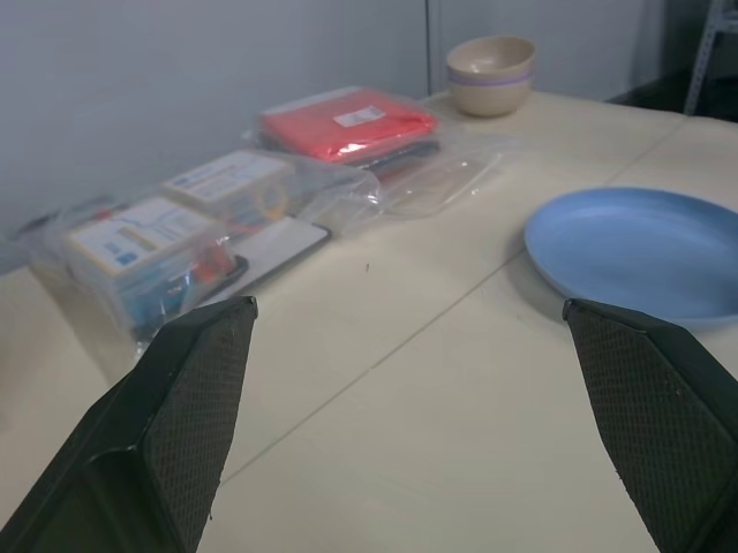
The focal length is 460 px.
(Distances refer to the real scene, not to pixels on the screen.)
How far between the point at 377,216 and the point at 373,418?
0.814ft

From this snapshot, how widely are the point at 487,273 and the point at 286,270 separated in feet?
0.613

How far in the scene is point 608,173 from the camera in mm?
521

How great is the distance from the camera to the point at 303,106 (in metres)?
0.639

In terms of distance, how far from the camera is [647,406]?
73 millimetres

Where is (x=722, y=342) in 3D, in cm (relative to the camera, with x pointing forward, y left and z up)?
(30.7, -24.1, -4.5)

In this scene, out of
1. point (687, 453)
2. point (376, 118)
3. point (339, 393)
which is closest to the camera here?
point (687, 453)

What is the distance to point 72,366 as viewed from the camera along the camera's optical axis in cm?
37.8

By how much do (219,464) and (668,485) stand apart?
0.234 ft

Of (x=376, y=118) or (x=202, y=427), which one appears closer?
(x=202, y=427)

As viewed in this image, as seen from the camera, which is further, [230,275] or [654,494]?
[230,275]

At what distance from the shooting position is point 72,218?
0.485 metres

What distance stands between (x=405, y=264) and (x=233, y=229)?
0.173 meters

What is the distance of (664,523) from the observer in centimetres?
6.9

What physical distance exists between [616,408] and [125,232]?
1.478 feet

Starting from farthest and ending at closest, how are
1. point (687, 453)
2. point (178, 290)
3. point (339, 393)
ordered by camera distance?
point (178, 290)
point (339, 393)
point (687, 453)

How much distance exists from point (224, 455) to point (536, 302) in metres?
0.326

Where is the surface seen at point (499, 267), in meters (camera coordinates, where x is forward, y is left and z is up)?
(0.405, -0.116, 0.009)

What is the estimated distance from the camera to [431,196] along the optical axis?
50.7 cm

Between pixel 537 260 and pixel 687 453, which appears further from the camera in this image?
pixel 537 260

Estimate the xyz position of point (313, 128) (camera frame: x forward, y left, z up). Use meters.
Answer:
(0.568, 0.071, 0.186)

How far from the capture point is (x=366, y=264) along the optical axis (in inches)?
17.01

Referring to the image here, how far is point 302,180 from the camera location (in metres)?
0.478
